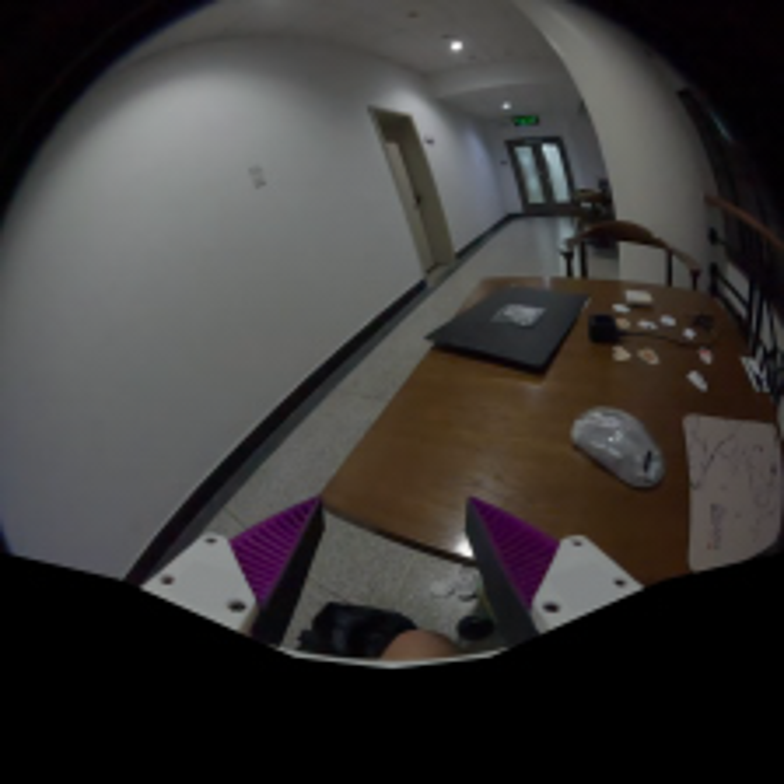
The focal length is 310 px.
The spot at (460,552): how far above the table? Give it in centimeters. 0.0
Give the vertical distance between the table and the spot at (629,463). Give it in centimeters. 2.0
